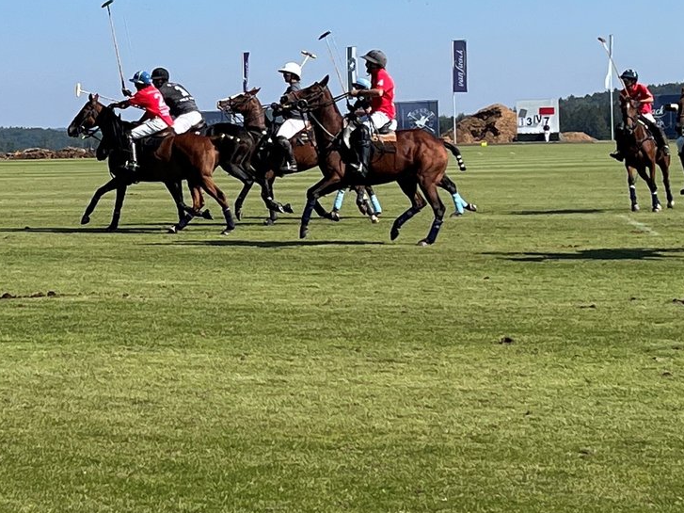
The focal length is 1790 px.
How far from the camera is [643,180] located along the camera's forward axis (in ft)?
119

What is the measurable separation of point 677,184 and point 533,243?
15.7 meters

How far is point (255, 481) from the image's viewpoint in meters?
7.45

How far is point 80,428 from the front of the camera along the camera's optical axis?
8.63 meters

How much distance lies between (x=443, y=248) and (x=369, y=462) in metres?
12.2

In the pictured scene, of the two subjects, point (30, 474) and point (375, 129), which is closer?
point (30, 474)

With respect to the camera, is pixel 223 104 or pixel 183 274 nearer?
pixel 183 274

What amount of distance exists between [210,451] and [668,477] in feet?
6.60

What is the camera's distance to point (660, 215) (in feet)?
85.9

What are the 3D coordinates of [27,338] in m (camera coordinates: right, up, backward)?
(-2.15, -0.56, -12.15)

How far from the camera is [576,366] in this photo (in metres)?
10.7

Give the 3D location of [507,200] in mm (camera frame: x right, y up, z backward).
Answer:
(2829, 963, -31499)

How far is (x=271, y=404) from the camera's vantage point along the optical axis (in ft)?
30.8

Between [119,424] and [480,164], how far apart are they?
162 feet

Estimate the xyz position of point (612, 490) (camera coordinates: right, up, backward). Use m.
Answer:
(1.07, -0.94, -7.30)

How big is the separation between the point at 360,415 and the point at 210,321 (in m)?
4.26

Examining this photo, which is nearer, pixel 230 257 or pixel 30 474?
pixel 30 474

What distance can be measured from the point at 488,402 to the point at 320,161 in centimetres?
1338

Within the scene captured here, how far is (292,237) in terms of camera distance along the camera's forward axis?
22.4 meters

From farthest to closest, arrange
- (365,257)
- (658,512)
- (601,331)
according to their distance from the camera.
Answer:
1. (365,257)
2. (601,331)
3. (658,512)

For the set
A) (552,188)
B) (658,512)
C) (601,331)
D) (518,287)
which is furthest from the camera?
(552,188)

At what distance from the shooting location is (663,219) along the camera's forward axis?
82.0 ft

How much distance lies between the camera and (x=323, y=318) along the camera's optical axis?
1329 centimetres
